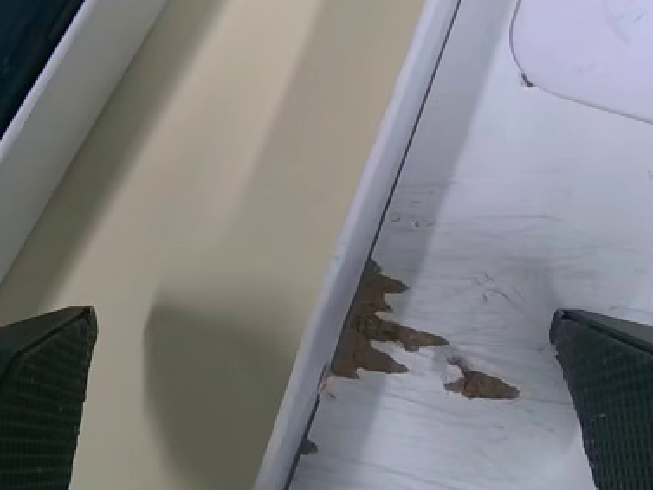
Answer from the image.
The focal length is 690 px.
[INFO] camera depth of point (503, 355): 11 cm
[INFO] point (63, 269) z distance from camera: 11 cm
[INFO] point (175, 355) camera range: 11 cm
